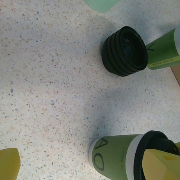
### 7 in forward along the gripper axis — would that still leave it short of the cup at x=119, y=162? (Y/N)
N

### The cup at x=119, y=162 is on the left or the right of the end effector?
Right

